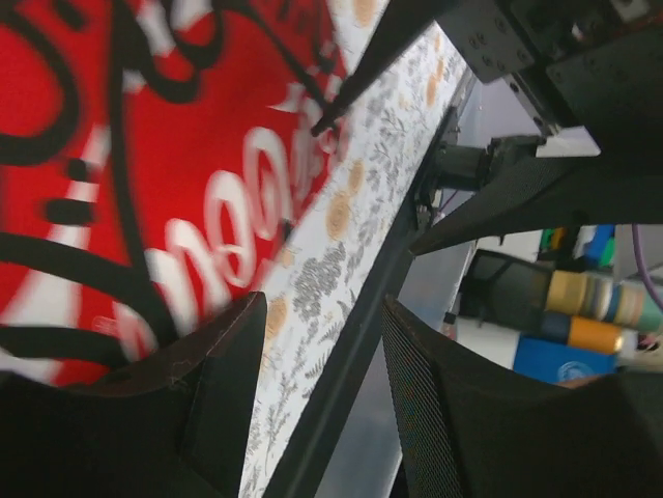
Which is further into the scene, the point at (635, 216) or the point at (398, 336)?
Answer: point at (635, 216)
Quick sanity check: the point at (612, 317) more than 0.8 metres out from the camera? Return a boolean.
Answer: true
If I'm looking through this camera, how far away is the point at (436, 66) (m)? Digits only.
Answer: 0.500
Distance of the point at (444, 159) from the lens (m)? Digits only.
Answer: 0.558
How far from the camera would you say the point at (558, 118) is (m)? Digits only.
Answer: 0.169
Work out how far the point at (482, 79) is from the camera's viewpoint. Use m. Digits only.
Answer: 0.190
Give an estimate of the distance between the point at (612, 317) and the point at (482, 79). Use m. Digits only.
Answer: 1.329
